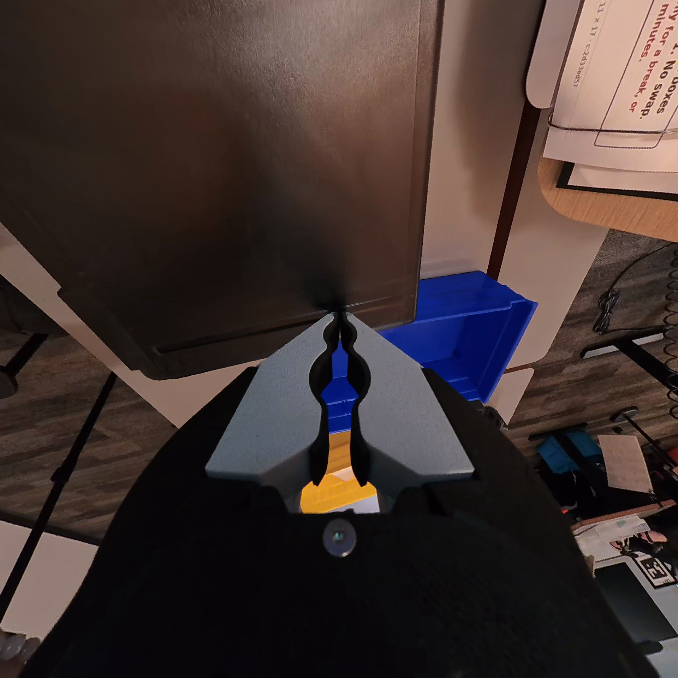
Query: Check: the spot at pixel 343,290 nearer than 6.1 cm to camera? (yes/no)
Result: No
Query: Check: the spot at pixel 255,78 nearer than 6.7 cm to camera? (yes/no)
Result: No
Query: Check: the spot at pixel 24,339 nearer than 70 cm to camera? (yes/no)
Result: No
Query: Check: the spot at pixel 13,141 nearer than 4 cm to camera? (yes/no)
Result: No
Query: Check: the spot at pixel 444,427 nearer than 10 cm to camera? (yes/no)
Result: Yes
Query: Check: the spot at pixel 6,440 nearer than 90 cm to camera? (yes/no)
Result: No
